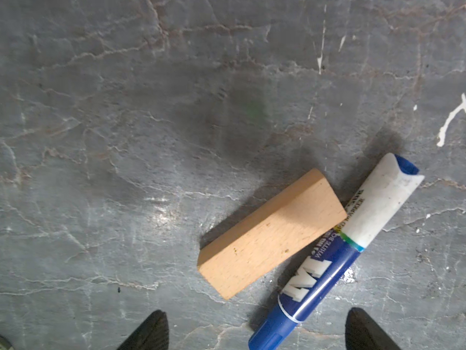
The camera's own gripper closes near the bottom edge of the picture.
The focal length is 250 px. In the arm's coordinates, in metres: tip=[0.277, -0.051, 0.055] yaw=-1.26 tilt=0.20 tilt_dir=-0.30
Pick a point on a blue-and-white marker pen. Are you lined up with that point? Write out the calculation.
Blue-and-white marker pen: at (333, 253)
Where the gripper would land: (247, 268)
Offset right in the image ≈ 0.045 m
Offset up in the image ≈ 0.006 m
Image right, in the arm's axes = (cos(yaw), sin(yaw)) = (cos(-1.26), sin(-1.26)) = (0.306, -0.952)
Image up, in the arm's axes = (-sin(yaw), cos(yaw)) = (0.952, 0.306)
Move = offset right × image right + offset up × image up = 0.045 × (0.306, -0.952) + 0.006 × (0.952, 0.306) = (0.019, -0.041) m
Target = tip + move = (0.277, -0.051) + (0.019, -0.041) = (0.296, -0.092) m
Distance to move = √(0.019² + (-0.041)²) = 0.045 m
Lined up (within 0.02 m)? 0.045 ≥ 0.02, so no
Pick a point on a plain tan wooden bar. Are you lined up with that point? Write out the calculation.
Plain tan wooden bar: at (272, 234)
Where the gripper would land: (247, 268)
Offset right in the image ≈ 0.013 m
Offset up in the image ≈ 0.017 m
Image right, in the arm's axes = (cos(yaw), sin(yaw)) = (cos(-1.26), sin(-1.26)) = (0.306, -0.952)
Image up, in the arm's axes = (-sin(yaw), cos(yaw)) = (0.952, 0.306)
Move = offset right × image right + offset up × image up = 0.013 × (0.306, -0.952) + 0.017 × (0.952, 0.306) = (0.020, -0.007) m
Target = tip + move = (0.277, -0.051) + (0.020, -0.007) = (0.297, -0.058) m
Distance to move = √(0.020² + (-0.007)²) = 0.021 m
Lined up (within 0.02 m)? 0.021 ≥ 0.02, so no
